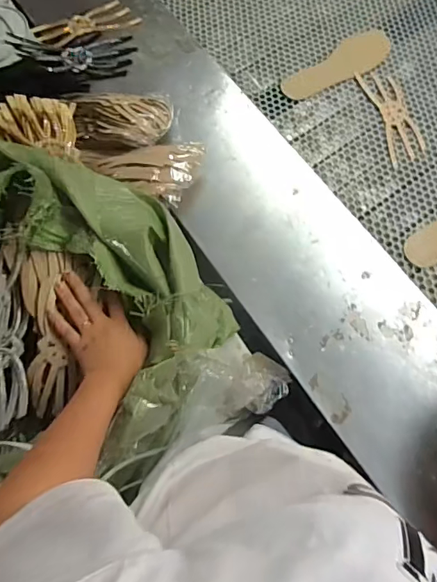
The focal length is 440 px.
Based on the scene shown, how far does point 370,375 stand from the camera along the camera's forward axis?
66.2 cm

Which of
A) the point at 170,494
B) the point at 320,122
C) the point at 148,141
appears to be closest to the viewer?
the point at 170,494

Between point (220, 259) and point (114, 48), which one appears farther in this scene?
point (114, 48)

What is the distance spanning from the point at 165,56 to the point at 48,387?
622 millimetres

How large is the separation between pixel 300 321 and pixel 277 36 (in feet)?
1.990

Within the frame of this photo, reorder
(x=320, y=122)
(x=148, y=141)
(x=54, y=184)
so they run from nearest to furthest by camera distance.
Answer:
(x=54, y=184) < (x=148, y=141) < (x=320, y=122)

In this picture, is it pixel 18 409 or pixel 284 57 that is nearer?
pixel 18 409

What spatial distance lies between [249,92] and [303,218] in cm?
29.5

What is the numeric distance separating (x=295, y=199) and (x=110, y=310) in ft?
1.124

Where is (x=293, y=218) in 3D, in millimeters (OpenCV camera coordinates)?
(128, -125, 727)

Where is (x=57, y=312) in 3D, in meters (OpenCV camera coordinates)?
(-0.208, 0.022, 0.629)

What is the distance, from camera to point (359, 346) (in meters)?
0.672

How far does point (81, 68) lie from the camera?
2.658ft

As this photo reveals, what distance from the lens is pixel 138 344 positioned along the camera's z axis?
2.091 feet

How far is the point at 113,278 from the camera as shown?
62.1 cm

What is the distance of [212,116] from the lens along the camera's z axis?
0.795 meters

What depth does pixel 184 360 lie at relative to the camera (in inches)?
23.43

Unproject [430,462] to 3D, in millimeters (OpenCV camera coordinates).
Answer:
(298, 234, 628)

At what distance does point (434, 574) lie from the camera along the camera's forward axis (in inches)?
9.78

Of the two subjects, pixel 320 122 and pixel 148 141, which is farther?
pixel 320 122

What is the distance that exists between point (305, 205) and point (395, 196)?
17.3 cm

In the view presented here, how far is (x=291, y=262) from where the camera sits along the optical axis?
0.710 meters

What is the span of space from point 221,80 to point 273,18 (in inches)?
8.71
